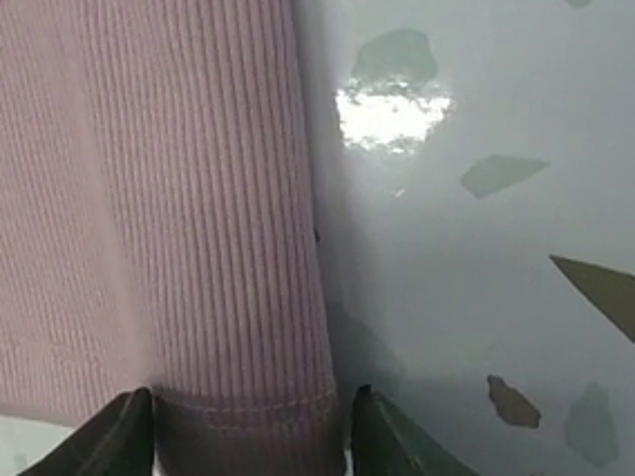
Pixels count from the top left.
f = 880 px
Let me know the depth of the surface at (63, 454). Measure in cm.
10.6 centimeters
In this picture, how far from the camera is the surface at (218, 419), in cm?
14.0 centimeters
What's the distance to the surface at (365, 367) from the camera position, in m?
0.148 meters
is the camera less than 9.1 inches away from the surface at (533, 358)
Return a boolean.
true
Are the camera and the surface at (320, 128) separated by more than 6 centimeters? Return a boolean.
true
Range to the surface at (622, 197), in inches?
4.8 inches
